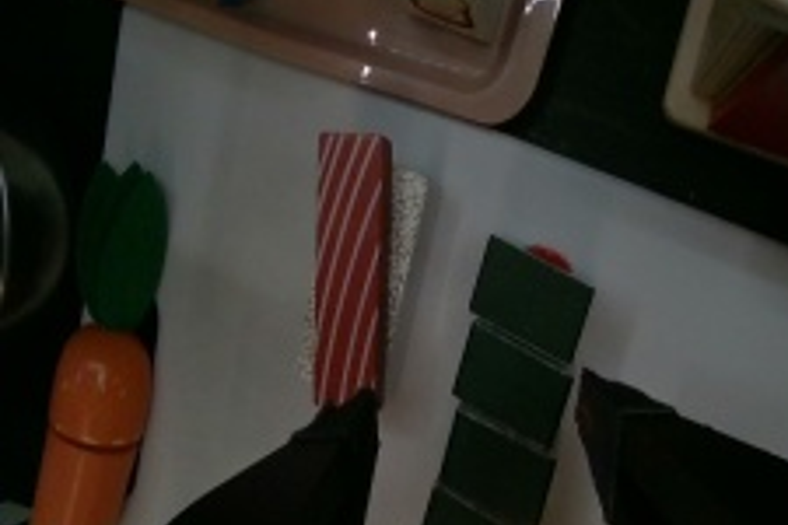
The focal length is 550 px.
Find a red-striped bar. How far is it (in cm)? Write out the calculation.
Position in the image: (351, 264)
Endpoints: (315, 268), (385, 270)
Apparent span = √((385 − 315)² + (270 − 268)²) = 70 px
Real span ≈ 2.7 cm
Depth = focal length × real span ÷ apparent span = 550 × 2.7 ÷ 70 = 21.2 cm
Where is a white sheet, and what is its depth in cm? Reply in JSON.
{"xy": [211, 372], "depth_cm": 25.9}
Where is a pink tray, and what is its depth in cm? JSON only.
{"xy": [316, 54], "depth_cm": 22.9}
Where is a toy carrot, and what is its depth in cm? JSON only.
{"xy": [92, 442], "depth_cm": 24.2}
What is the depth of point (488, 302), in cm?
18.9
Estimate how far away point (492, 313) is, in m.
0.19
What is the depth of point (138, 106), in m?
0.26
